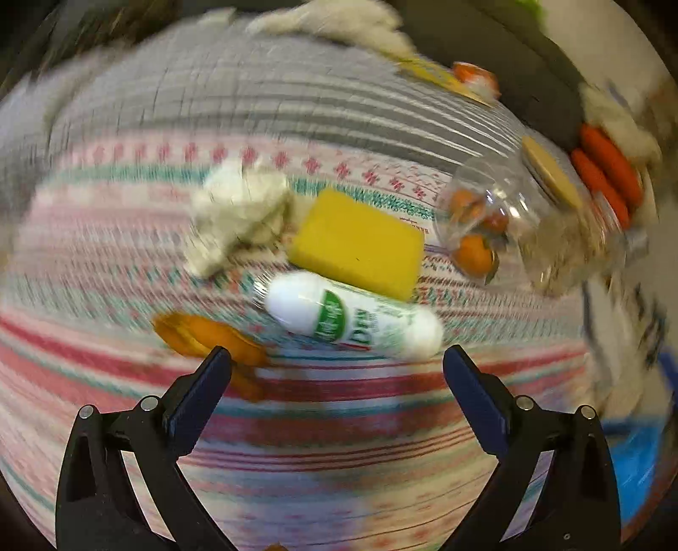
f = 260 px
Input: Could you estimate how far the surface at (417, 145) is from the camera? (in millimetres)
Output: about 265 mm
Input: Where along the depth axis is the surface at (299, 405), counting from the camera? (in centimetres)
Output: about 14.1 cm
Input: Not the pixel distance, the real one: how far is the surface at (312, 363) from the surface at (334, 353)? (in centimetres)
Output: about 1.5 cm
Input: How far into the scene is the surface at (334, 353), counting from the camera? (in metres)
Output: about 0.161 m
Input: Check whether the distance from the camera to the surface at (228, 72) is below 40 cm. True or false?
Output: true
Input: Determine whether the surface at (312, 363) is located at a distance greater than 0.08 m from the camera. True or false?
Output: true
